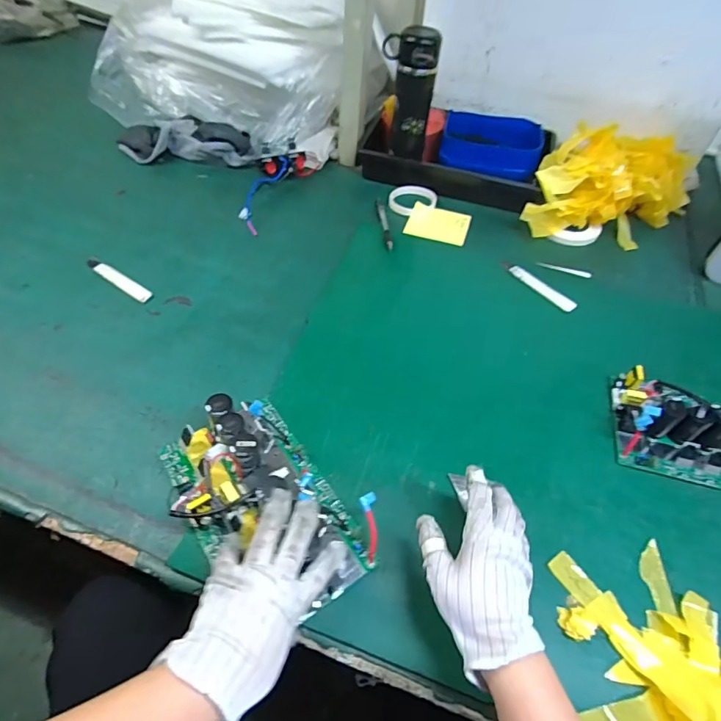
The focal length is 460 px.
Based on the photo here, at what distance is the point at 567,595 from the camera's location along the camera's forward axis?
456 millimetres

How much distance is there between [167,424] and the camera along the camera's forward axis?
1.813 ft

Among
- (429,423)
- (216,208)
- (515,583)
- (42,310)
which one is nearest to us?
(515,583)

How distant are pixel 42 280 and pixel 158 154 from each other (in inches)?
14.68

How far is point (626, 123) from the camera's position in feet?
3.00

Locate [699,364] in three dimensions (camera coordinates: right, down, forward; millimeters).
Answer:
(498, 6, 672)

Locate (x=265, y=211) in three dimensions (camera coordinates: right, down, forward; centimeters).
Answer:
(-17.1, -26.8, 82.0)

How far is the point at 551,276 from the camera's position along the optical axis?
0.77 m

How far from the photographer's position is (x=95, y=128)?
0.97 metres

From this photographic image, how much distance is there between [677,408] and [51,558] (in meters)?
1.34

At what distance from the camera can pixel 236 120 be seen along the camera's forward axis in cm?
101.1

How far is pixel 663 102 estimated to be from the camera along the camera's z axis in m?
0.88

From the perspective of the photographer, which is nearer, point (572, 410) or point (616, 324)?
point (572, 410)

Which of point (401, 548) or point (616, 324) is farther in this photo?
point (616, 324)

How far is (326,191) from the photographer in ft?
2.90

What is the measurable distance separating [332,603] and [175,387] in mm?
326

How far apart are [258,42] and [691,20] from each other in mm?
781

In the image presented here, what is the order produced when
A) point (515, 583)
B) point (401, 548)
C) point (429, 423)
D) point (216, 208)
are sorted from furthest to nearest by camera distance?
point (216, 208), point (429, 423), point (401, 548), point (515, 583)

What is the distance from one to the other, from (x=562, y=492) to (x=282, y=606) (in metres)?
0.34

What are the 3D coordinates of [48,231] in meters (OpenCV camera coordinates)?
(-0.516, -0.213, 0.757)

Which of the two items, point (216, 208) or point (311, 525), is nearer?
point (311, 525)

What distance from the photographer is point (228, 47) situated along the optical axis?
0.91 metres

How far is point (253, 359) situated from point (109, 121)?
0.75 m
